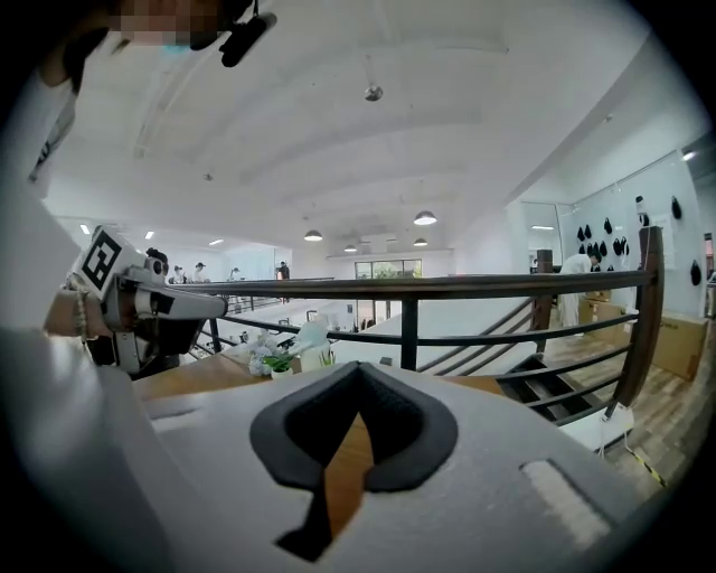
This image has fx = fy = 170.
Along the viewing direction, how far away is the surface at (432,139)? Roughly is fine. 8 ft.
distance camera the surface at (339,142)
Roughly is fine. 9 ft.
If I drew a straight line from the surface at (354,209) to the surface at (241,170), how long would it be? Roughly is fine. 10 ft.
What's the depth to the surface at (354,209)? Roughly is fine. 16 ft.
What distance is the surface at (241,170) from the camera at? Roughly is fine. 10 ft.
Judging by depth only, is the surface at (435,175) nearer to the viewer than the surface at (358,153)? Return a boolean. False
